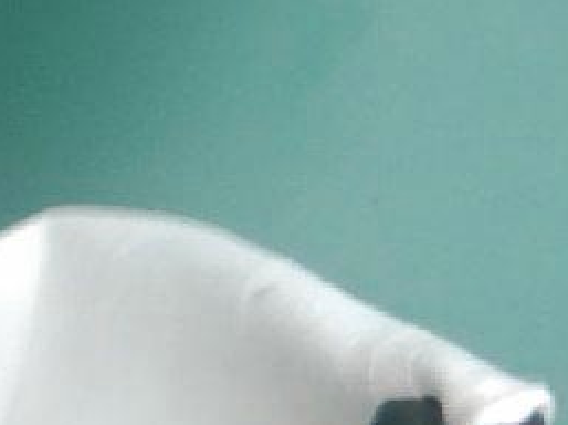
Operator: Is the surface at [120, 140] nearer than 6.3 in to the camera or not?
Robot: nope
Operator: How long would a straight line from the surface at [80, 153] to the surface at [423, 180] be?
Robot: About 4.6 in.
Operator: How far apart are the surface at [434, 315] and the surface at [140, 144] in real space, point to point?
Robot: ~4.6 in
